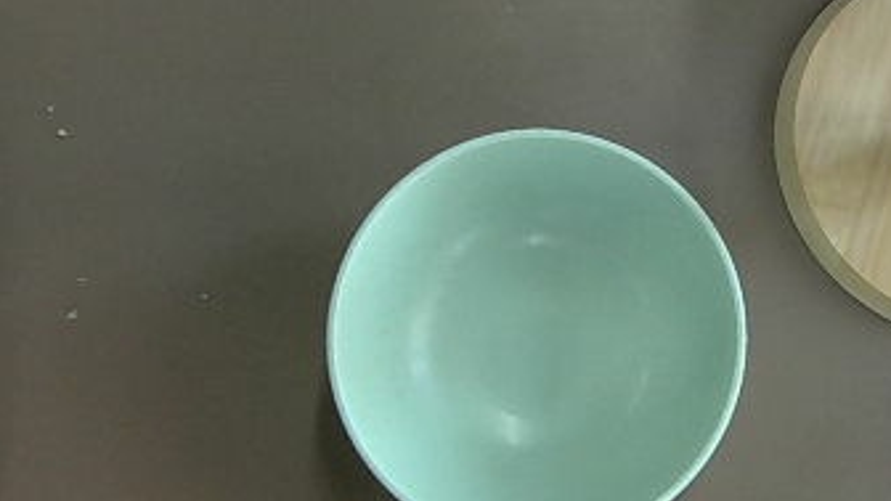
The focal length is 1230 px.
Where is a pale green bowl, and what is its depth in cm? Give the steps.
Position in the image: (536, 322)
Opposite edges: (330, 339), (743, 339)
Size in pixels = 743 - 330 = 413 px
Physical size ~ 13.3 cm
Distance = focal length * physical size / size in pixels = 1230 * 13.3 / 413 = 39.6 cm
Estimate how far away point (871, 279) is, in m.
0.45
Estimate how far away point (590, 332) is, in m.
0.44
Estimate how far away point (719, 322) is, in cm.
40.5
